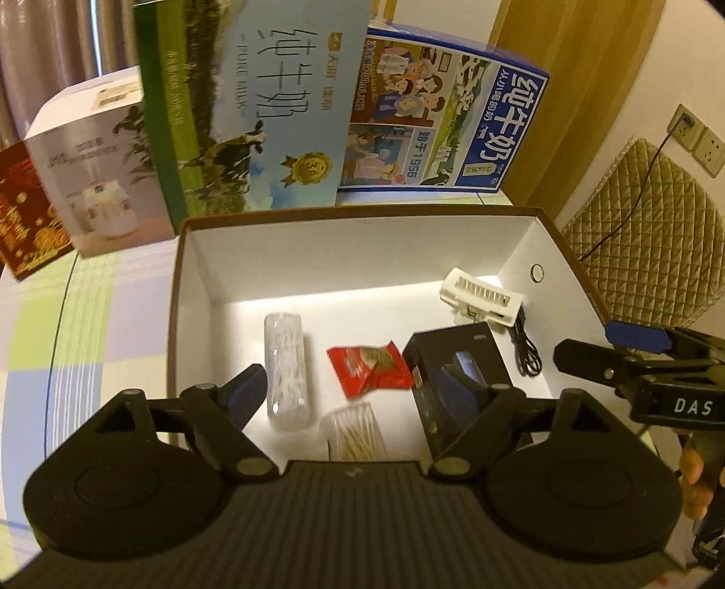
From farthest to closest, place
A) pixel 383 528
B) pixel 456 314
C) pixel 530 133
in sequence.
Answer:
pixel 530 133 > pixel 456 314 > pixel 383 528

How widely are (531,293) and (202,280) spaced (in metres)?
0.342

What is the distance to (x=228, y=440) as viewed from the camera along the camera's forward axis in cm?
6.9

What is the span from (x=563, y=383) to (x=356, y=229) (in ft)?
0.881

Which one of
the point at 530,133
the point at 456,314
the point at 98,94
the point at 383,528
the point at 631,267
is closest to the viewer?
the point at 383,528

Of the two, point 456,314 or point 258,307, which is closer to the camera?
point 258,307

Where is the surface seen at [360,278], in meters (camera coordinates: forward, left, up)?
(0.342, -0.006, 0.010)

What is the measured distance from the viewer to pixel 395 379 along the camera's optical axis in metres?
0.292

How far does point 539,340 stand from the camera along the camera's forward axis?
33.7cm

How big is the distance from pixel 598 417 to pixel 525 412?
2.2 cm

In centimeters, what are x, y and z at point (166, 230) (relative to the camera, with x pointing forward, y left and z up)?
(34.8, 22.0, 6.8)

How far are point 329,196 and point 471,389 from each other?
0.343 m

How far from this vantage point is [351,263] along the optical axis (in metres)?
0.317

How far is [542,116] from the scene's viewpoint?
0.541 m

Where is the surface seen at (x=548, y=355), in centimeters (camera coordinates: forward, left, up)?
(32.3, -21.4, -7.4)

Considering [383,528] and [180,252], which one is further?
[180,252]

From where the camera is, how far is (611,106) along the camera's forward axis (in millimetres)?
561

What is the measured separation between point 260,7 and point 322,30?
6.0 cm

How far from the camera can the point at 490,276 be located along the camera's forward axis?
1.313 feet

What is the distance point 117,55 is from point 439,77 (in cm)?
108.4

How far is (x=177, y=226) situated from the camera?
0.354m

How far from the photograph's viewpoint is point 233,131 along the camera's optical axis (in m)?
0.285

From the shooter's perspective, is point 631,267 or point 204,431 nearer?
point 204,431
